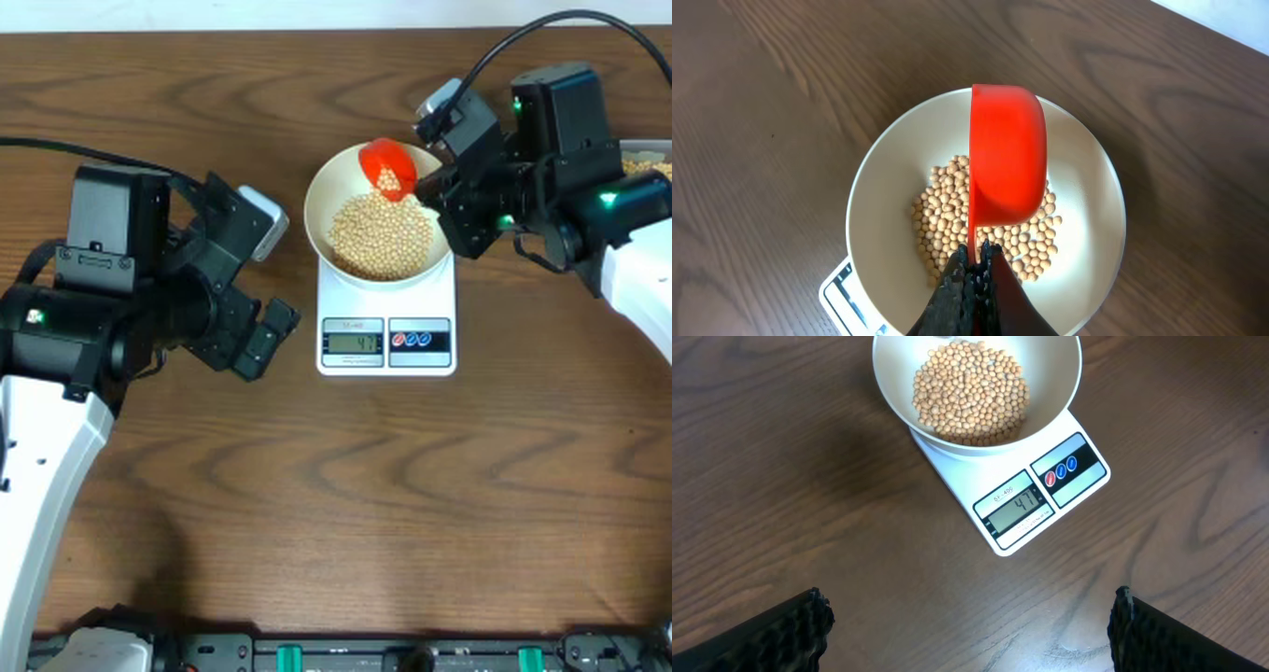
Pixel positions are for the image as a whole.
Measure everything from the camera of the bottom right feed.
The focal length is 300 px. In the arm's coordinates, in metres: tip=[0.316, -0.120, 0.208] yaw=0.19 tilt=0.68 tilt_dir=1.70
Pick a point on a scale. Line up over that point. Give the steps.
Scale: pixel (1046, 489)
Going straight down, the gripper lands at: (960, 585)
Gap right in the image ≈ 0.086 m
Gap up in the image ≈ 0.097 m
Image right, in the arm's axes = (cos(yaw), sin(yaw)) = (cos(0.19), sin(0.19)) = (0.982, 0.189)
Image up, in the arm's axes = (-sin(yaw), cos(yaw)) = (-0.189, 0.982)
Move = gap right × image right + gap up × image up = 0.086 × (0.982, 0.189) + 0.097 × (-0.189, 0.982) = (0.066, 0.112) m
Goal = tip + move = (0.316, -0.120) + (0.066, 0.112) = (0.382, -0.008) m
Distance to move = √(0.066² + 0.112²) = 0.130 m
Lined up to begin with (within 0.02 m)? 0.130 ≥ 0.02, so no
